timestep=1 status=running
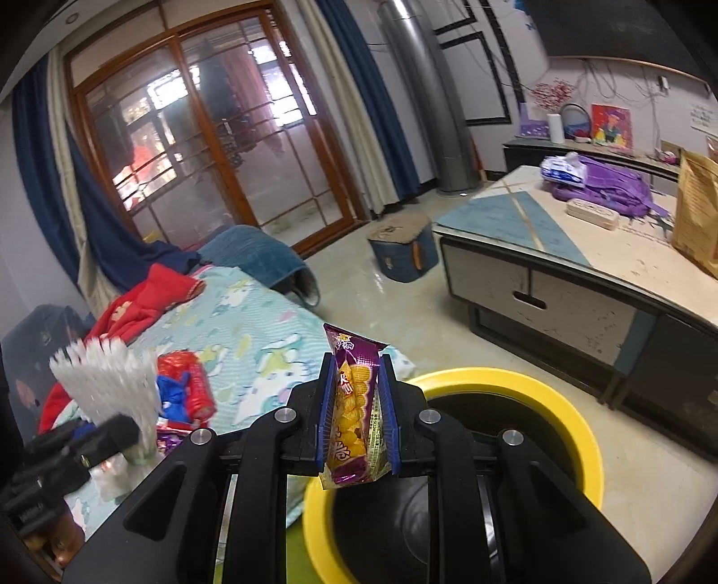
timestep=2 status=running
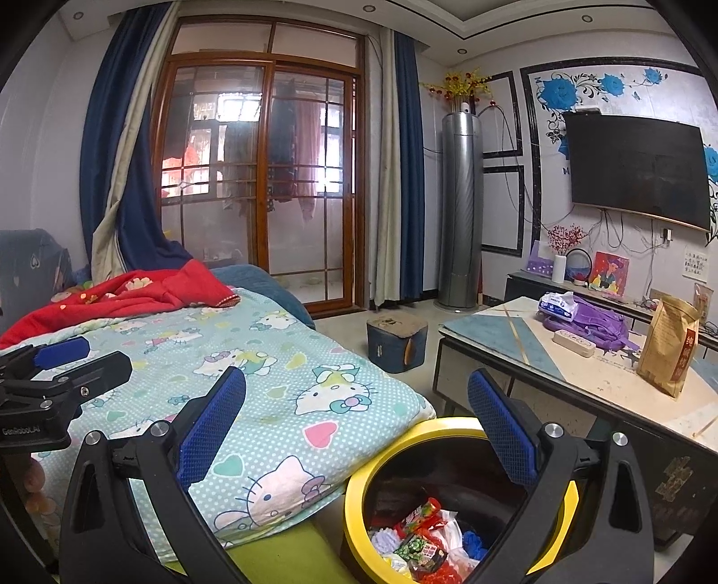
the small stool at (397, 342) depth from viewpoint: 135.2 centimetres
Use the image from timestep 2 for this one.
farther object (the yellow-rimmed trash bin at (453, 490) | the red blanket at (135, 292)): the red blanket
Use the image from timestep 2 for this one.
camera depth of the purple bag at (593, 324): 73.1 centimetres
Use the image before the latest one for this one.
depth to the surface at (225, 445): 6.9 centimetres
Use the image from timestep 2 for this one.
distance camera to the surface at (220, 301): 63.9 centimetres
